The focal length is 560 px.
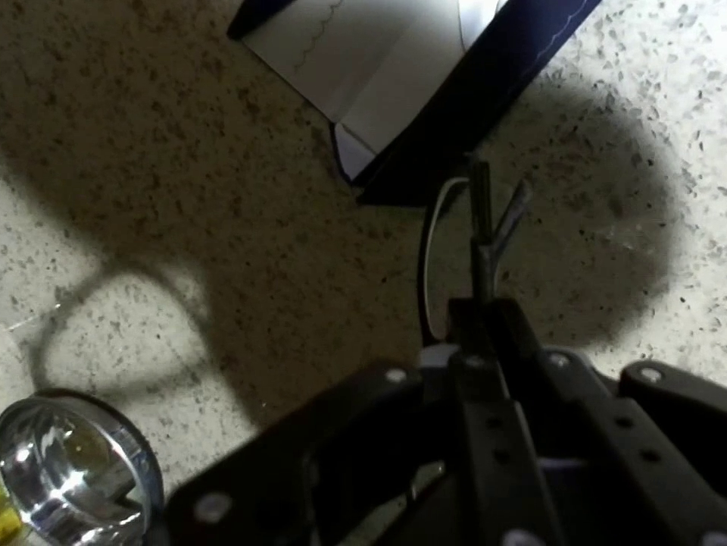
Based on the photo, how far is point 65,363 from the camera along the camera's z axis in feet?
1.35

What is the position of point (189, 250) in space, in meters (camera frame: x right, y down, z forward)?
(-0.104, -0.013, 0.336)

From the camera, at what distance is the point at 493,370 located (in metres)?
0.12

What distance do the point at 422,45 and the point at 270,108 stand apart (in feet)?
0.28

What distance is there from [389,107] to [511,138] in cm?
5.8

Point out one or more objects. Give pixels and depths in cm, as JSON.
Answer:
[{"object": "eyeglasses", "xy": [481, 227], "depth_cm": 17.8}]

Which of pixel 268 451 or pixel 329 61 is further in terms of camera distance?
pixel 329 61

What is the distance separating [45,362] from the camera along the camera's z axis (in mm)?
419

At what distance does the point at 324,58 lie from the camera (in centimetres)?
26.6

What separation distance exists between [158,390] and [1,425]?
12.8cm

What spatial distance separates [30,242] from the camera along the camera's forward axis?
0.38 meters

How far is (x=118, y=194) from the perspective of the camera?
34.2 cm

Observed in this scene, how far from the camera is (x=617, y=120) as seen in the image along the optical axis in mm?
232

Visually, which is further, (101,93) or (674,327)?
(101,93)

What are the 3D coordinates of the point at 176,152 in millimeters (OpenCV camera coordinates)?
(-105, -68, 317)

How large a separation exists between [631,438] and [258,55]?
25.2 cm

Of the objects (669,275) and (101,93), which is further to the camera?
(101,93)

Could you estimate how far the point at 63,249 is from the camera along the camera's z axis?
37.4 cm
